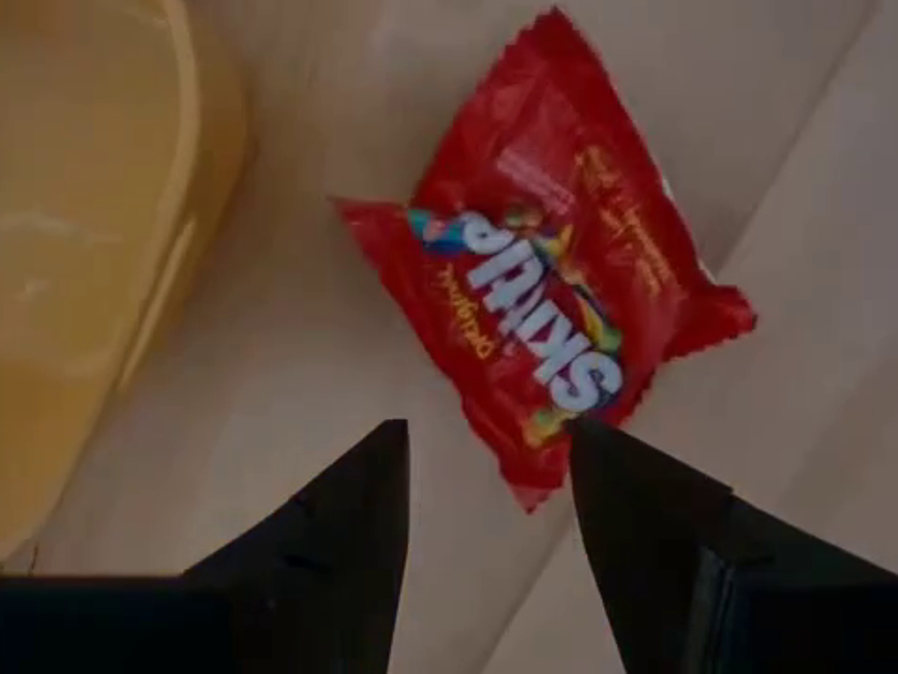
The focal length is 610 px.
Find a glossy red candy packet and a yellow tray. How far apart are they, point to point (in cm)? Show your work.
Glossy red candy packet: at (554, 289), depth ≈ 11.8 cm
Yellow tray: at (62, 152), depth ≈ 12.9 cm
Offset across the image ≈ 10.7 cm
Depth offset = 12.9 − 11.8 = 1.1 cm
Distance = √(offset across the image² + depth offset²) = √(10.7² + 1.1²) = 10.8 cm
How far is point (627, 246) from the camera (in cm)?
11.8
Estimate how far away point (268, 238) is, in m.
0.135
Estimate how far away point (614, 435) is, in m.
0.096
